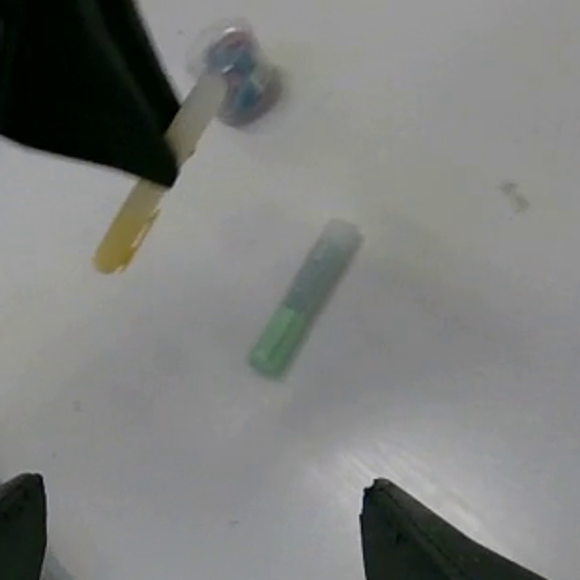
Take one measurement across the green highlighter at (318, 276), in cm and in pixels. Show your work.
True size: about 12.1 cm
Edges: (261, 373), (350, 223)
Apparent size = sqrt((350 - 261)^2 + (373 - 223)^2) = 174 px
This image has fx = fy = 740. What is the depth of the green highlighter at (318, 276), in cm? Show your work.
Depth = focal length * true size / apparent size = 740 * 12.1 / 174 = 51.5 cm
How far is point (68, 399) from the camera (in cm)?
56.3
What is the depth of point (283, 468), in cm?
46.7
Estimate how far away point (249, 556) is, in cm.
45.7
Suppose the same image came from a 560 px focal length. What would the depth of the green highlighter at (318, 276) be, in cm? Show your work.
Depth = focal length * true size / apparent size = 560 * 12.1 / 174 = 38.9 cm
